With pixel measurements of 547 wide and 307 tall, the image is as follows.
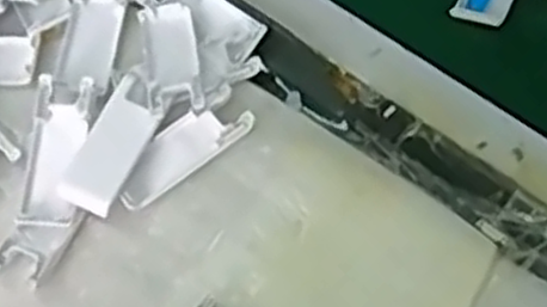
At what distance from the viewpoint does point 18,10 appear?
0.68 metres

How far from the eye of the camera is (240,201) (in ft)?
1.96

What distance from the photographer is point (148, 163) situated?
0.62 meters

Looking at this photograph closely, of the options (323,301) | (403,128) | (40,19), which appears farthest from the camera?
(40,19)

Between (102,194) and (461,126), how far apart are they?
0.825ft

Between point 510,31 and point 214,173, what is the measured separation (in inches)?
9.84

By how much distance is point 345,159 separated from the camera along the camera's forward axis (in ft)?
1.99

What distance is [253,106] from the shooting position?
0.63m

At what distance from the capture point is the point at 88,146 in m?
0.61

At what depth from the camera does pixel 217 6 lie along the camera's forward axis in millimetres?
669

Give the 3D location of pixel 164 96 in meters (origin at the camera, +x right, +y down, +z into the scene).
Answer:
(-0.075, -0.040, 0.623)

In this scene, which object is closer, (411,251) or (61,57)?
(411,251)

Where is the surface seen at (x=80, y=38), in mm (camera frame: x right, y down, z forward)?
(-141, -85, 669)

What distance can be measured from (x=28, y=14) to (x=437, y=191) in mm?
336

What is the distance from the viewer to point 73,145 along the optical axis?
0.63 metres

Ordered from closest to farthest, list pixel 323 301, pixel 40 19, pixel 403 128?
pixel 323 301 → pixel 403 128 → pixel 40 19

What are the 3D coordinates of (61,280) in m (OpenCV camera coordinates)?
(-0.139, 0.084, 0.602)

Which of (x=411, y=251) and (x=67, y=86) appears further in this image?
(x=67, y=86)

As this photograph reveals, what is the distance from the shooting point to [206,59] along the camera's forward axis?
2.122 ft

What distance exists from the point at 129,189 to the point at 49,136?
69mm

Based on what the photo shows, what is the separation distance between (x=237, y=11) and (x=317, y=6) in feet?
0.20

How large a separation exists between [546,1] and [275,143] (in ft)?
0.77
